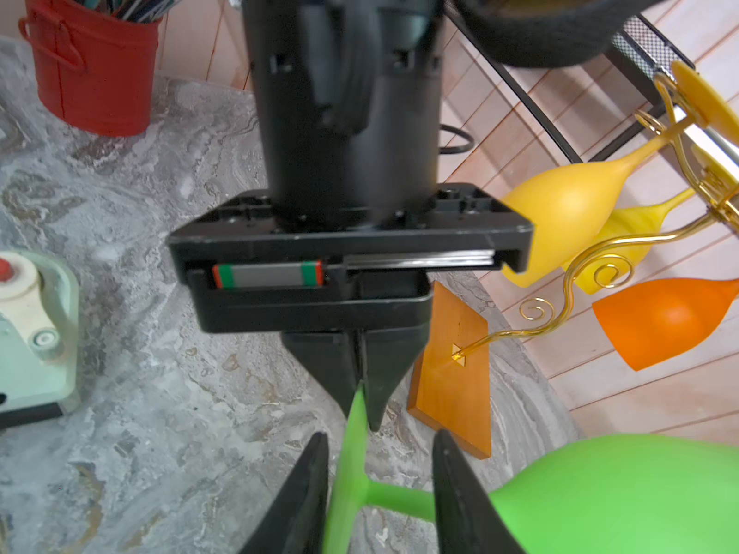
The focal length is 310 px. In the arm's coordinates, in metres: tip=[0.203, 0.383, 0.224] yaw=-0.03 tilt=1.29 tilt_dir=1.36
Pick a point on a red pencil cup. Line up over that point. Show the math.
Red pencil cup: at (92, 51)
Spot straight below the gripper: (223, 532)
Gap right in the picture: about -0.238 m
Gap up in the picture: about 0.289 m
Picture right, in the arm's axes = (cos(yaw), sin(yaw)) = (cos(-0.03), sin(-0.03)) = (1.000, -0.030)
Picture up, in the arm's axes = (-sin(yaw), cos(yaw)) = (0.030, 1.000)
Move = gap right * picture right + gap up * picture up = -0.238 * (1.000, -0.030) + 0.289 * (0.030, 1.000) = (-0.229, 0.296) m
Target = tip + move = (0.203, 0.383) + (-0.229, 0.296) = (-0.026, 0.679) m
Distance to move = sqrt((-0.229)^2 + 0.296^2) = 0.374 m
Lined up already (within 0.02 m)? 0.374 >= 0.02, so no
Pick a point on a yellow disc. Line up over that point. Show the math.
Yellow disc: at (693, 87)
Spot straight below the gripper: (223, 532)
Gap right in the picture: about 0.143 m
Gap up in the picture: about 0.187 m
Picture right, in the arm's axes = (cos(yaw), sin(yaw)) = (cos(-0.03), sin(-0.03)) = (1.000, -0.030)
Picture up, in the arm's axes = (-sin(yaw), cos(yaw)) = (0.030, 1.000)
Move = gap right * picture right + gap up * picture up = 0.143 * (1.000, -0.030) + 0.187 * (0.030, 1.000) = (0.149, 0.183) m
Target = tip + move = (0.203, 0.383) + (0.149, 0.183) = (0.352, 0.566) m
Distance to move = sqrt(0.149^2 + 0.183^2) = 0.236 m
Lined up already (within 0.02 m)? 0.236 >= 0.02, so no
